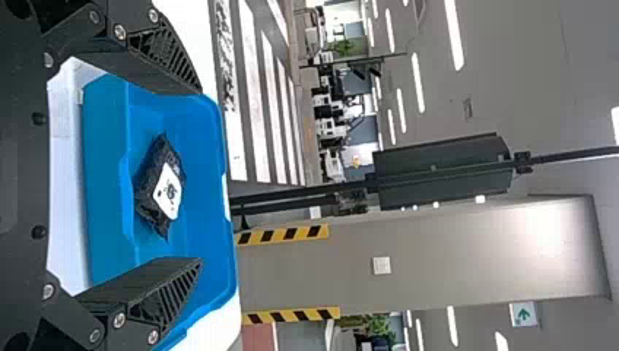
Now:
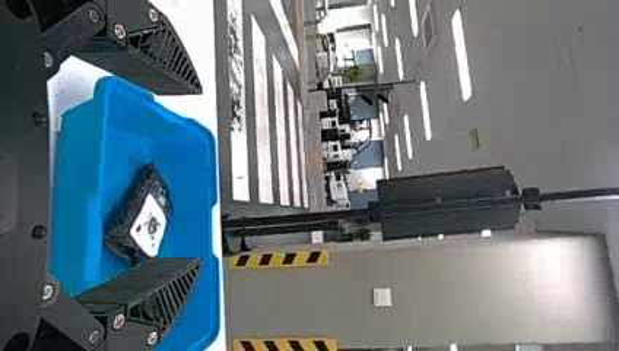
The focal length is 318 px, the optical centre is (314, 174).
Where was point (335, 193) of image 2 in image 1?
[330, 170]
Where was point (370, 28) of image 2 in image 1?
[359, 0]
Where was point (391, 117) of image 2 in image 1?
[384, 91]
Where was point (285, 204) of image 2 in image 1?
[282, 182]
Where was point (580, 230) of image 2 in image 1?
[570, 191]
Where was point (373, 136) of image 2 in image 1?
[366, 112]
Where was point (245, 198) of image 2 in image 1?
[243, 177]
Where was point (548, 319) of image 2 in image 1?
[539, 277]
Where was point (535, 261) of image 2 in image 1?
[527, 224]
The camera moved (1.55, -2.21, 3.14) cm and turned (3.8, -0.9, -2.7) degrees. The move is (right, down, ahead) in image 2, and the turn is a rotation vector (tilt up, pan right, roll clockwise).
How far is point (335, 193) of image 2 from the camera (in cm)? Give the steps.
Match in image 1: (330, 170)
Lens distortion: small
Corrected for the turn = (330, 170) rotated by (-3.8, 0.9, 2.7) degrees = (335, 192)
Shift in y = 192 − 193 = -1 px, too small to triangulate
Depth ≈ 893.7 cm
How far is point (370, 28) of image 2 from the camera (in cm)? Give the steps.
Match in image 1: (359, 0)
Lens distortion: small
Corrected for the turn = (359, 0) rotated by (-3.8, 0.9, 2.7) degrees = (370, 28)
Shift in x = 370 − 370 = 0 px, too small to triangulate
Depth ≈ 815.1 cm
